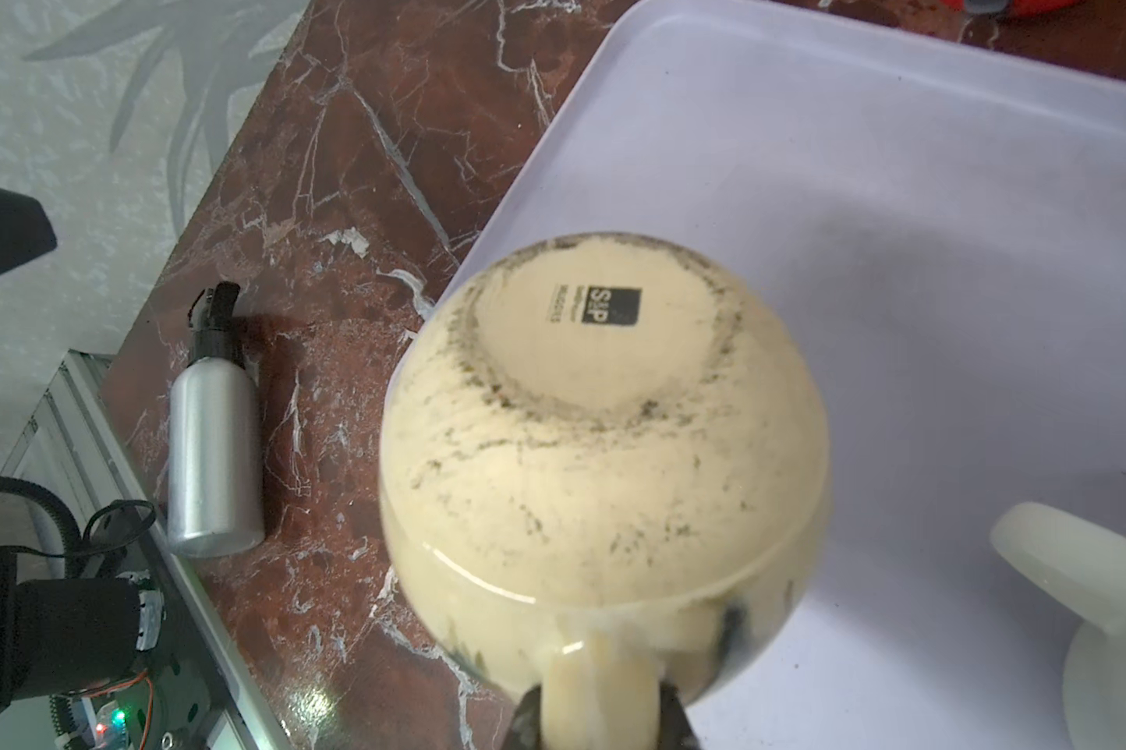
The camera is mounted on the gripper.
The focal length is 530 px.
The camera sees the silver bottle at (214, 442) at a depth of 0.321 m.
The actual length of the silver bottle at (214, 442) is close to 0.170 m.
